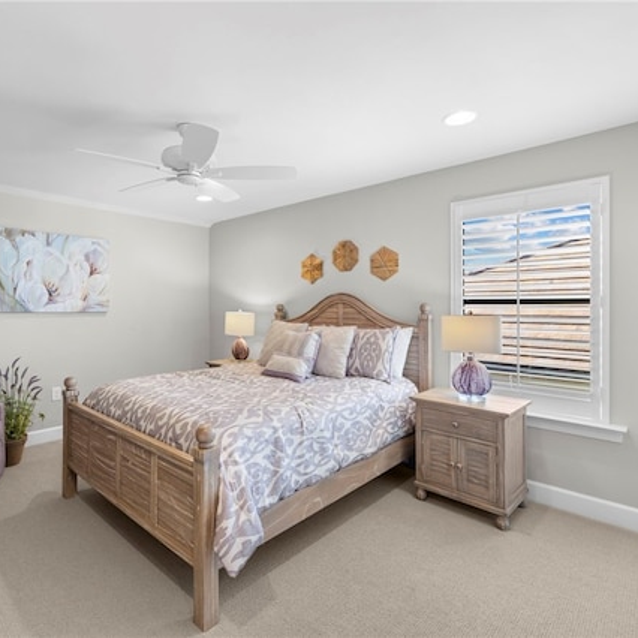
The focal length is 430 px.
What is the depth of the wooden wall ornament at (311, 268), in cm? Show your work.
Endpoints: (311, 253), (311, 284)
Actual size: about 32.2 cm
Apparent size = 284 - 253 = 31 px
Distance = focal length * actual size / apparent size = 430 * 32.2 / 31 = 446.6 cm
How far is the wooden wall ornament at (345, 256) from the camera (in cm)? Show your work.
Endpoints: (345, 239), (345, 272)
Actual size: about 31.6 cm
Apparent size = 272 - 239 = 33 px
Distance = focal length * actual size / apparent size = 430 * 31.6 / 33 = 411.8 cm
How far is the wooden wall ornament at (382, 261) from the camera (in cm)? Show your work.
Endpoints: (384, 246), (384, 281)
Actual size: about 32.2 cm
Apparent size = 281 - 246 = 35 px
Distance = focal length * actual size / apparent size = 430 * 32.2 / 35 = 395.6 cm
